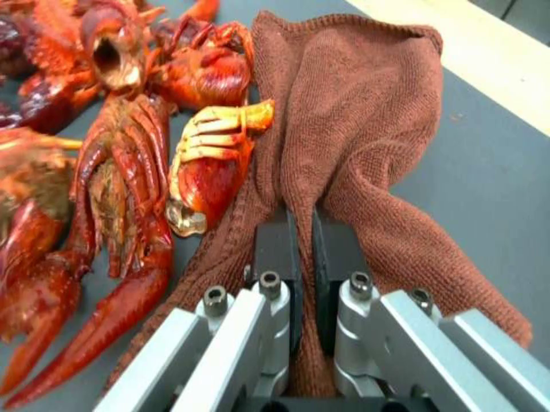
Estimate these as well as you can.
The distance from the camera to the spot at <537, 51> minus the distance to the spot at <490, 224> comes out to 19.9 cm.
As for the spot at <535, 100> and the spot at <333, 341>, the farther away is the spot at <535, 100>.
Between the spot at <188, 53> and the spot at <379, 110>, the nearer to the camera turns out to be the spot at <379, 110>.
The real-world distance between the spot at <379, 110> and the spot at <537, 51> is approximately 37.2 cm.
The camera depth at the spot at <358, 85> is 16.6 cm.
